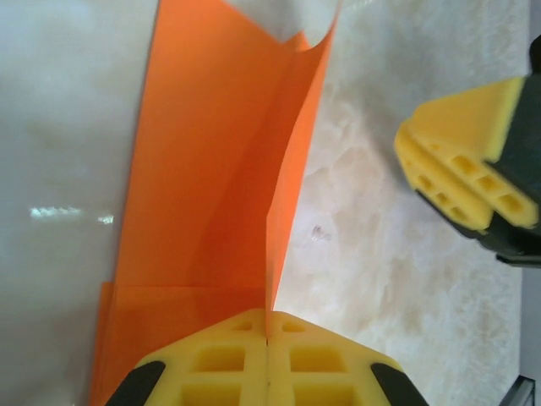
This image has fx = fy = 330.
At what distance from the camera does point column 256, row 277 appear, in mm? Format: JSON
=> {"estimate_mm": 122}
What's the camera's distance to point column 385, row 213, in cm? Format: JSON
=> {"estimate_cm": 19.6}
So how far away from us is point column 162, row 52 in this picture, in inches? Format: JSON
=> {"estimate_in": 4.0}
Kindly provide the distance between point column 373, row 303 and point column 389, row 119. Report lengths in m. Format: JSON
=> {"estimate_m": 0.108}
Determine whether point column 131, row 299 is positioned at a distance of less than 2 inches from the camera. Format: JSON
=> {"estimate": false}
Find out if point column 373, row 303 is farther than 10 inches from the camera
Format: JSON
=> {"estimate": false}
